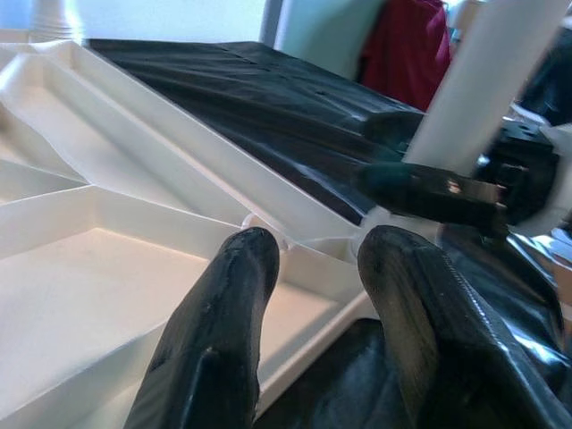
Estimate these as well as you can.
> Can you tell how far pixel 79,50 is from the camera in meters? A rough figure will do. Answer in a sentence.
The distance between the lens and pixel 79,50 is 0.37 metres.
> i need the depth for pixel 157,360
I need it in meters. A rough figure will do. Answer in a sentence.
The distance between the lens and pixel 157,360 is 0.06 metres.
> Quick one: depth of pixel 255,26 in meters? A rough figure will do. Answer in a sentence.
The depth of pixel 255,26 is 0.87 metres.
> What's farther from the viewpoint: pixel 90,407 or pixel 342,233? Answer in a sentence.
Checking pixel 90,407 against pixel 342,233, the farther from the camera turns out to be pixel 342,233.
